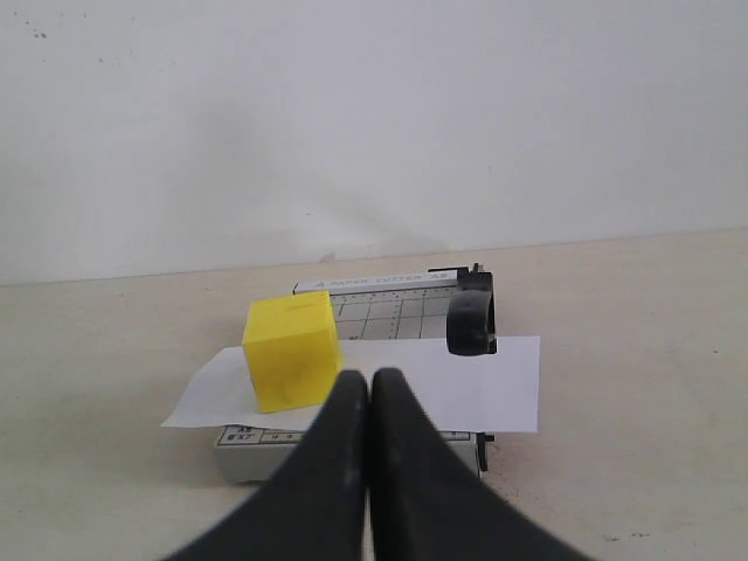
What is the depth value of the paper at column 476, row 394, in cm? 39.1 cm
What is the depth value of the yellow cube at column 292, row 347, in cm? 39.2 cm
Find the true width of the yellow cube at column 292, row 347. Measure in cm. 6.3 cm
